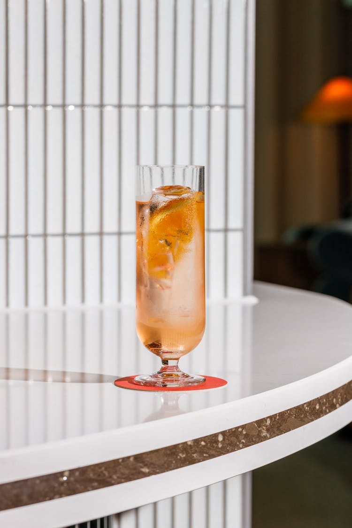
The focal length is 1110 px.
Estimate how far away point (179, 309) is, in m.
0.914
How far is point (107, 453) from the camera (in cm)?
79.1
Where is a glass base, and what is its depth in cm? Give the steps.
Pixel: (169, 377)
Edge pixels: (134, 378), (204, 377)
Apparent size = sqrt((204 - 134)^2 + (378 - 377)^2) = 70 px
Real size: about 6.0 cm
Depth = focal length * real size / apparent size = 1110 * 6.0 / 70 = 95.1 cm
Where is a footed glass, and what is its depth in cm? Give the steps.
Pixel: (169, 268)
Edge pixels: (169, 167), (169, 385)
Apparent size = 385 - 167 = 218 px
Real size: about 18.3 cm
Depth = focal length * real size / apparent size = 1110 * 18.3 / 218 = 93.2 cm
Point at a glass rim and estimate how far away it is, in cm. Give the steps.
Pixel: (170, 166)
Edge pixels: (135, 165), (204, 166)
Apparent size = sqrt((204 - 135)^2 + (166 - 165)^2) = 69 px
Real size: about 5.8 cm
Depth = focal length * real size / apparent size = 1110 * 5.8 / 69 = 93.3 cm
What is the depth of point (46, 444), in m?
0.772
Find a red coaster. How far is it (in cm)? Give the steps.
Pixel: (192, 387)
Edge pixels: (114, 384), (226, 384)
Apparent size = 226 - 114 = 112 px
Real size: about 9.5 cm
Depth = focal length * real size / apparent size = 1110 * 9.5 / 112 = 94.2 cm
